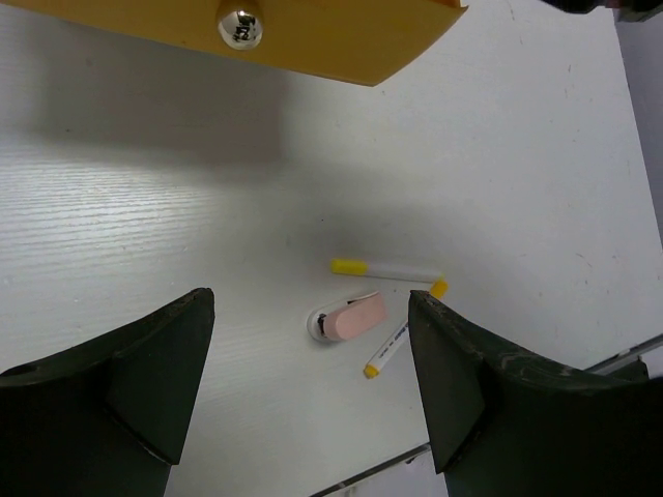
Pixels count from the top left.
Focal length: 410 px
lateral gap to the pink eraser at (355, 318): 3 cm to the right.
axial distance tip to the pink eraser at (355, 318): 8 cm.
